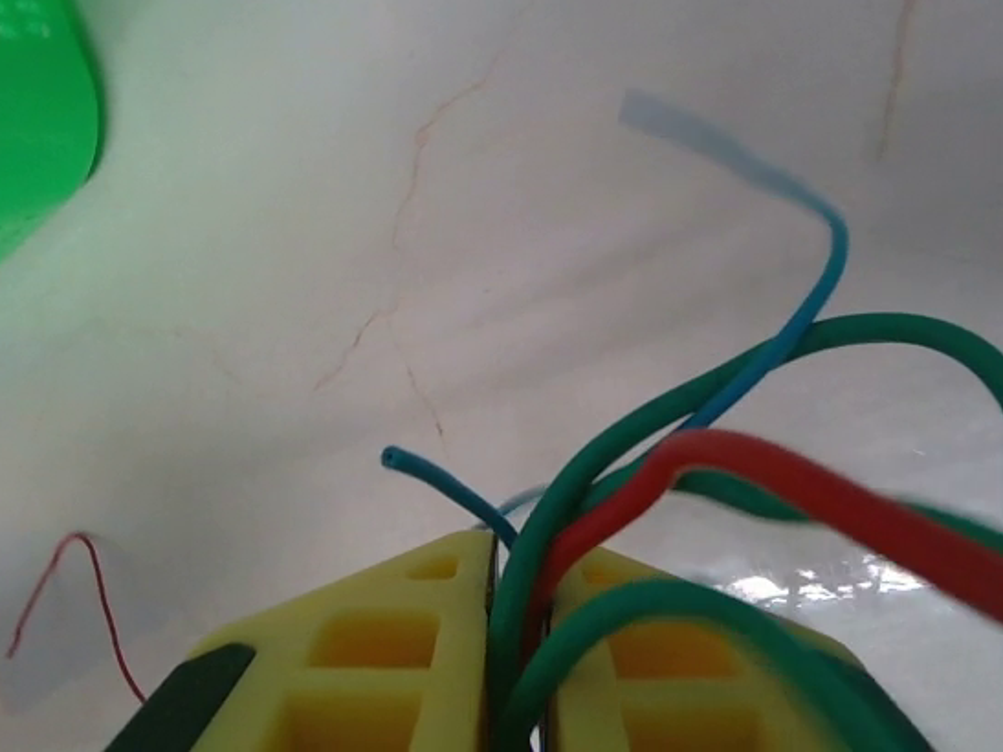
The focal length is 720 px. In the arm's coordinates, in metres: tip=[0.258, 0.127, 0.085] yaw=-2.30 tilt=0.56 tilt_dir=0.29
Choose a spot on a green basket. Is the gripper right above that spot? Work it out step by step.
Green basket: at (11, 81)
Where the gripper would land: (680, 411)
Offset right in the image: about -0.186 m
Offset up in the image: about 0.078 m
Image right, in the arm's axes = (cos(yaw), sin(yaw)) = (cos(-2.30), sin(-2.30)) = (-0.666, -0.746)
Image up, in the arm's axes = (-sin(yaw), cos(yaw)) = (0.746, -0.666)
Move = offset right * image right + offset up * image up = -0.186 * (-0.666, -0.746) + 0.078 * (0.746, -0.666) = (0.182, 0.087) m
New position = tip + move = (0.258, 0.127) + (0.182, 0.087) = (0.440, 0.214) m
Length of the move = sqrt(0.182^2 + 0.087^2) = 0.202 m
Lined up (within 0.02 m)? 0.202 >= 0.02, so no
